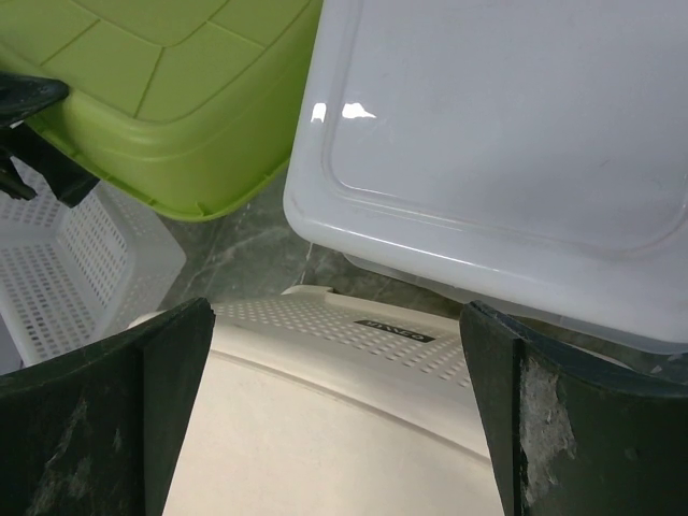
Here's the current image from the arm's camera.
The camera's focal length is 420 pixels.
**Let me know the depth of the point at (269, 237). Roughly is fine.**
around 48cm

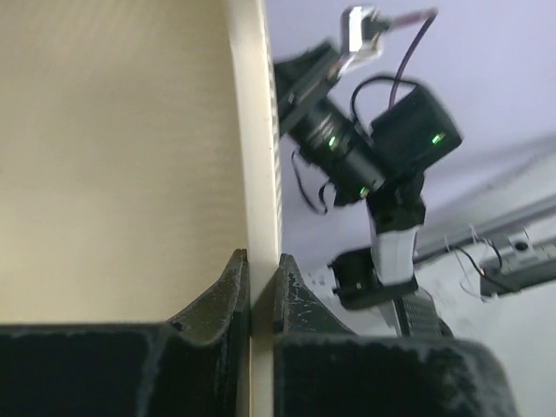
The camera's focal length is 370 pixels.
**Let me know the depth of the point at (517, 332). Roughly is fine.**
around 117cm

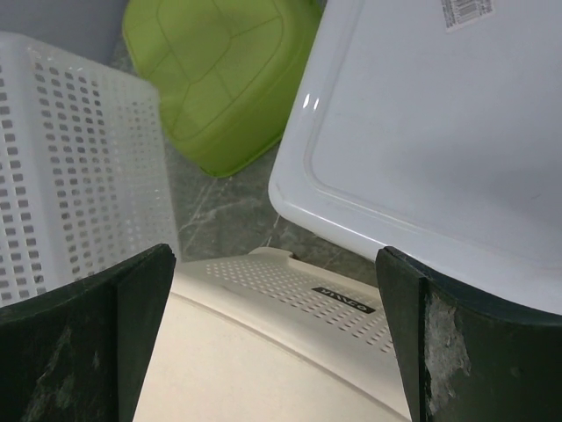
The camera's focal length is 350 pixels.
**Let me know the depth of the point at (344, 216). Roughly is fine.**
around 26cm

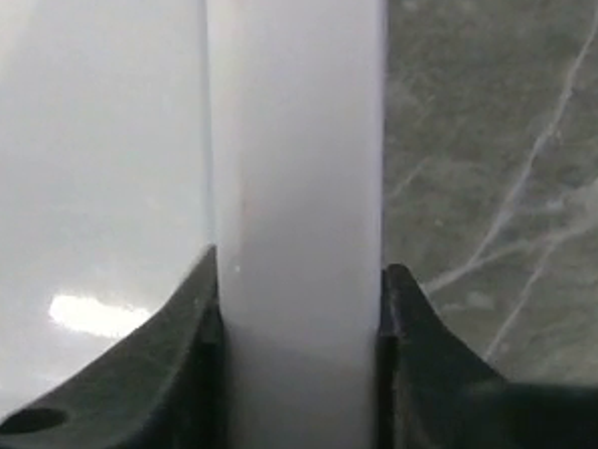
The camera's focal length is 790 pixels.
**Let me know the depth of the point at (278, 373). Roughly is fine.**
around 12cm

